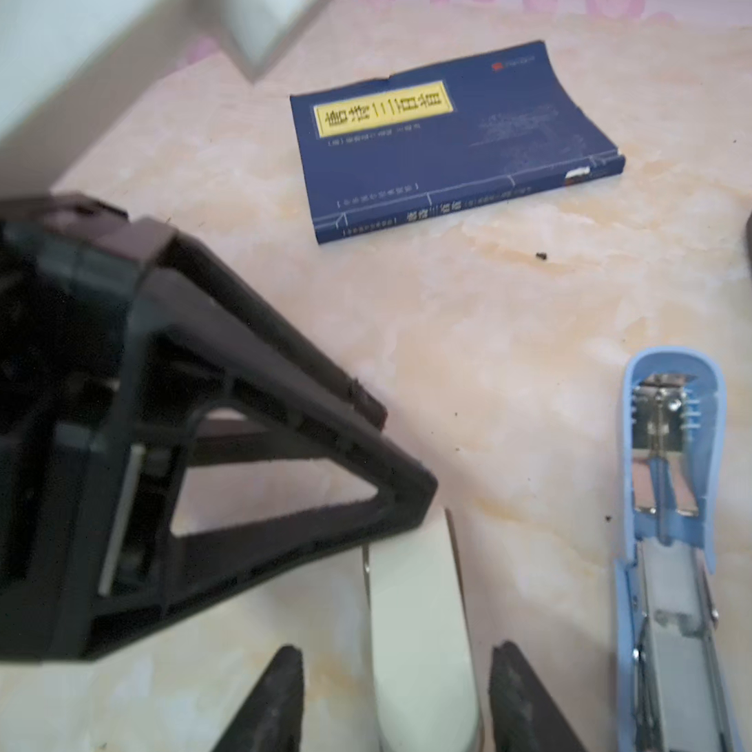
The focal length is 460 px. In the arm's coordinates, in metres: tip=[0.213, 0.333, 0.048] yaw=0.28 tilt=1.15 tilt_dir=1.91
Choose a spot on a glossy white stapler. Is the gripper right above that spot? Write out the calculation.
Glossy white stapler: at (423, 634)
Spot straight below the gripper: (391, 677)
Offset right in the image ≈ 0.007 m
Offset up in the image ≈ 0.009 m
Image right, in the arm's axes = (cos(yaw), sin(yaw)) = (cos(0.28), sin(0.28)) = (0.961, 0.276)
Image up, in the arm's axes = (-sin(yaw), cos(yaw)) = (-0.276, 0.961)
Move = offset right × image right + offset up × image up = 0.007 × (0.961, 0.276) + 0.009 × (-0.276, 0.961) = (0.004, 0.011) m
Goal = tip + move = (0.213, 0.333) + (0.004, 0.011) = (0.217, 0.344) m
Length of the move = √(0.004² + 0.011²) = 0.012 m
Lined up (within 0.02 m)? 0.012 < 0.02, so yes
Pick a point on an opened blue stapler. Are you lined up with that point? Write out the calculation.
Opened blue stapler: at (674, 562)
Spot straight below the gripper: (391, 677)
Offset right in the image ≈ 0.076 m
Offset up in the image ≈ 0.029 m
Image right, in the arm's axes = (cos(yaw), sin(yaw)) = (cos(0.28), sin(0.28)) = (0.961, 0.276)
Image up, in the arm's axes = (-sin(yaw), cos(yaw)) = (-0.276, 0.961)
Move = offset right × image right + offset up × image up = 0.076 × (0.961, 0.276) + 0.029 × (-0.276, 0.961) = (0.065, 0.049) m
Goal = tip + move = (0.213, 0.333) + (0.065, 0.049) = (0.278, 0.382) m
Length of the move = √(0.065² + 0.049²) = 0.081 m
Lined up (within 0.02 m)? 0.081 ≥ 0.02, so no
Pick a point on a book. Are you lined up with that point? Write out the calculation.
Book: at (450, 134)
Spot straight below the gripper: (391, 677)
Offset right in the image ≈ 0.039 m
Offset up in the image ≈ 0.294 m
Image right, in the arm's axes = (cos(yaw), sin(yaw)) = (cos(0.28), sin(0.28)) = (0.961, 0.276)
Image up, in the arm's axes = (-sin(yaw), cos(yaw)) = (-0.276, 0.961)
Move = offset right × image right + offset up × image up = 0.039 × (0.961, 0.276) + 0.294 × (-0.276, 0.961) = (-0.044, 0.293) m
Goal = tip + move = (0.213, 0.333) + (-0.044, 0.293) = (0.169, 0.626) m
Length of the move = √((-0.044)² + 0.293²) = 0.296 m
Lined up (within 0.02 m)? 0.296 ≥ 0.02, so no
